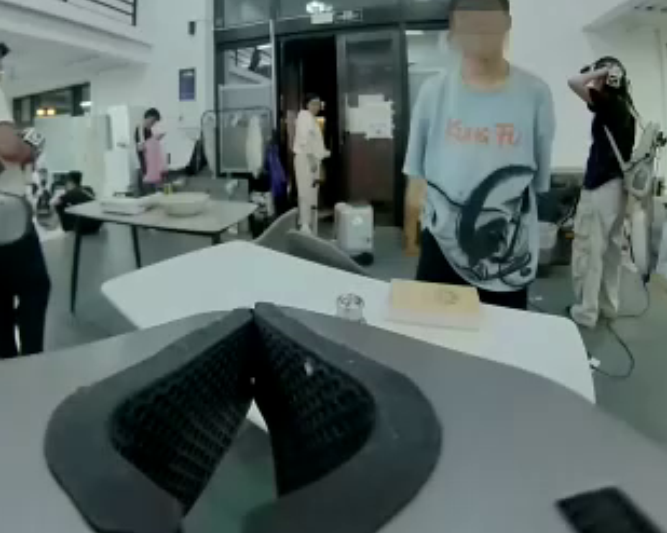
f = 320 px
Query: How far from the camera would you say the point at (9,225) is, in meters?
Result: 0.121 m
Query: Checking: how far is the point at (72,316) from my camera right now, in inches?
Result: 72.6 in
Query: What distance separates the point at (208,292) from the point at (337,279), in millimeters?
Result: 381 mm
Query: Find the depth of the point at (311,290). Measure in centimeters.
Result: 95.1 cm
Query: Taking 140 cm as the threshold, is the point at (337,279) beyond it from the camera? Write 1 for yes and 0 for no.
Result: 0
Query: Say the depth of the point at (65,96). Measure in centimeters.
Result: 350.1 cm
